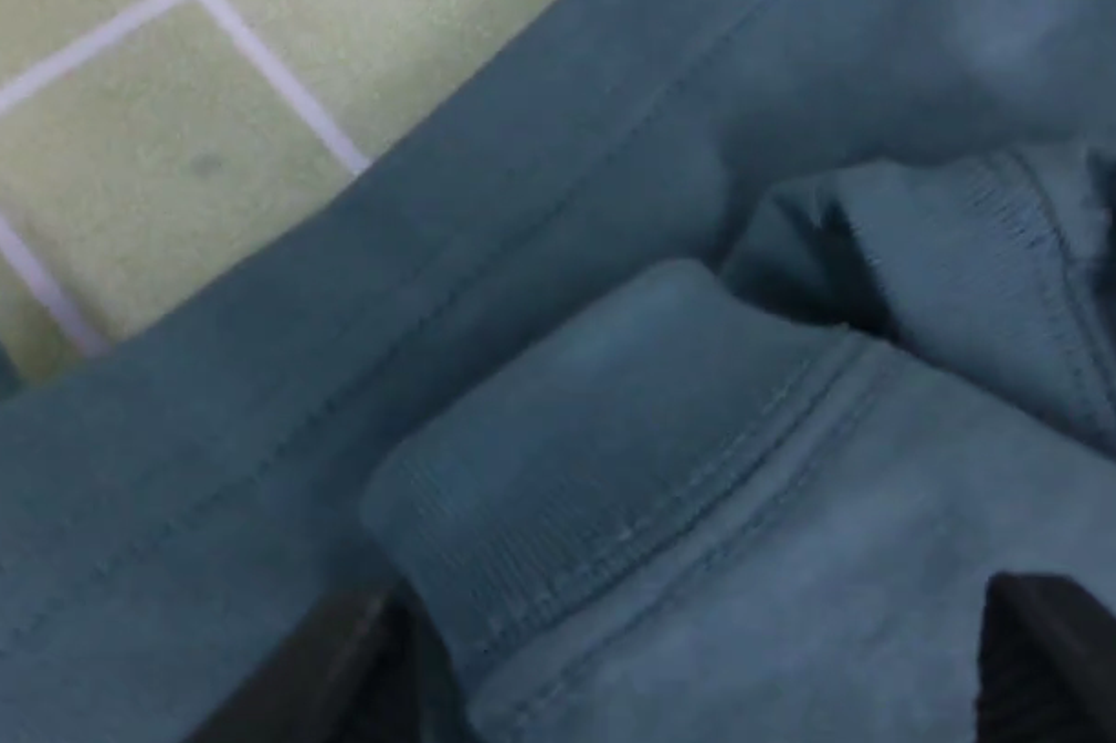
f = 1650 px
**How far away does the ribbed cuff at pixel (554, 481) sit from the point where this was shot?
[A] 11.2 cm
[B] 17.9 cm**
B

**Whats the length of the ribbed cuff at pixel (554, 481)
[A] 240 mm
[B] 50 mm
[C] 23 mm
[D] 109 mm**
B

